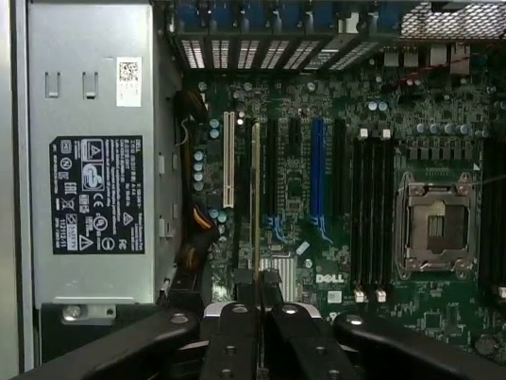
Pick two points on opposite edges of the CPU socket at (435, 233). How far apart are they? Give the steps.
Actual span ≈ 8.3 cm
Endpoints: (435, 183), (435, 271)
Span in the image = 271 - 183 = 88 px
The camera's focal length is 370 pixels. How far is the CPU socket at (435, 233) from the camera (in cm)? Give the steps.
Distance = focal length · actual span / span in the image = 370 · 8.3 / 88 = 34.9 cm
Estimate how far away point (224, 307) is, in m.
0.112
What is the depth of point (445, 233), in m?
0.349
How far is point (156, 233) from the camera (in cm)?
21.3
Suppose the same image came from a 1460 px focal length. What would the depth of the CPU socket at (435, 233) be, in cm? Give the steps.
Distance = focal length · actual span / span in the image = 1460 · 8.3 / 88 = 137.7 cm
